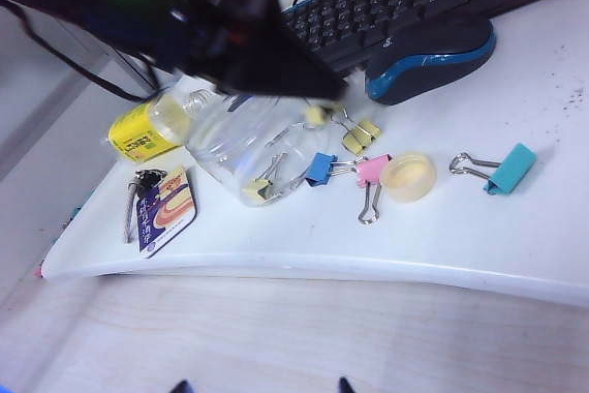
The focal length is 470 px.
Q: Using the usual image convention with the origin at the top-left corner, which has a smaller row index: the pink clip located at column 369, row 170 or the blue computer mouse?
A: The blue computer mouse
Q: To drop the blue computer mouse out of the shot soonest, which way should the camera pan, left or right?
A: Left
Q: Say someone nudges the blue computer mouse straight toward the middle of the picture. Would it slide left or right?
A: Left
